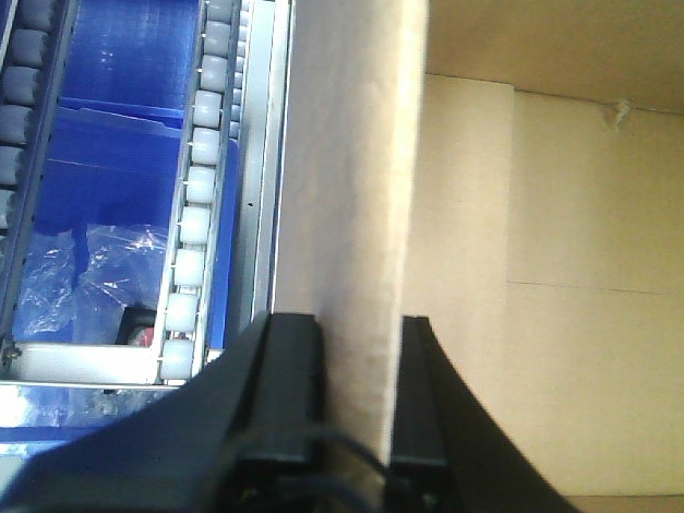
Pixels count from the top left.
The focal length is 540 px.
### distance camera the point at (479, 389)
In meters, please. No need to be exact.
0.34 m.

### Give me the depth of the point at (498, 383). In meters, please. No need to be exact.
0.34 m.

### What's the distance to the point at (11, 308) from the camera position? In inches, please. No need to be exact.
16 in.

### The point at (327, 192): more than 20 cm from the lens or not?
Nope.

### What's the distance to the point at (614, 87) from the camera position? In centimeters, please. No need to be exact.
34 cm.

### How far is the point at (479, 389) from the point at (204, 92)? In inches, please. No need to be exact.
13 in.

